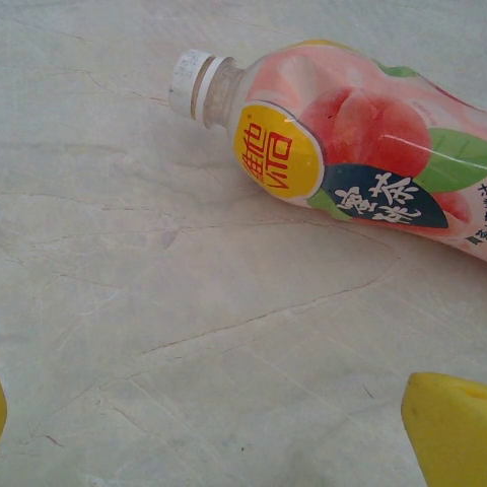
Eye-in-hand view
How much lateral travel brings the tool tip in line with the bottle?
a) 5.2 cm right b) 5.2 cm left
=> a
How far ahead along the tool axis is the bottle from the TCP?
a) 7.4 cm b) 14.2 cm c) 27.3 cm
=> a
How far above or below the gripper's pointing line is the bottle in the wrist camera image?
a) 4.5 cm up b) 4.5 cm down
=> a
